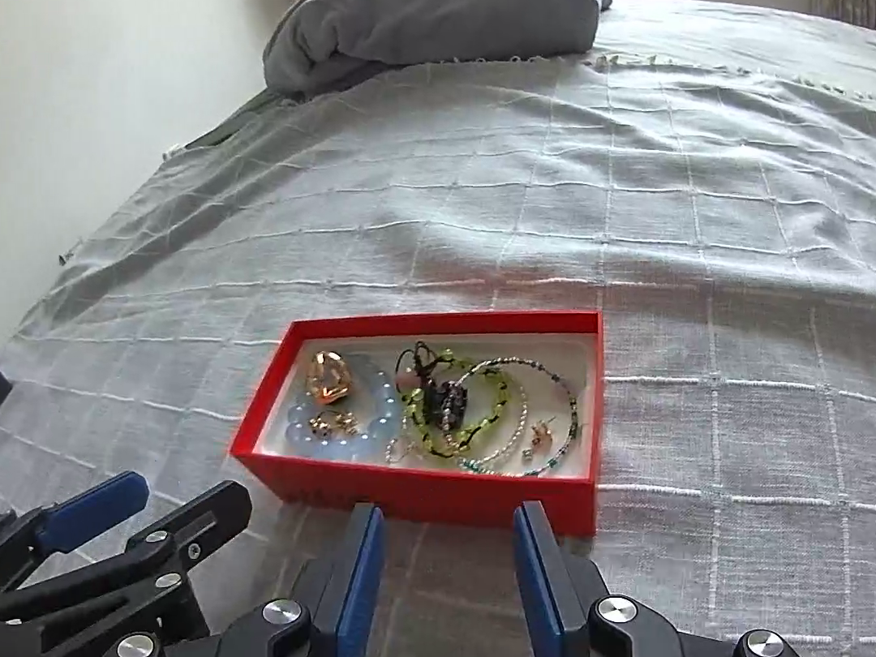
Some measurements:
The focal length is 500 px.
Input: Would the red box at column 417, row 494 go between two walls 7cm apart?
Output: no
Input: Find the distance between the red box at column 417, row 494 and the grey blanket at column 841, row 285. Report lengths in cm.
Output: approx. 29.4cm
Input: depth of the grey blanket at column 841, row 285
Report lengths in cm.
Output: approx. 24.7cm
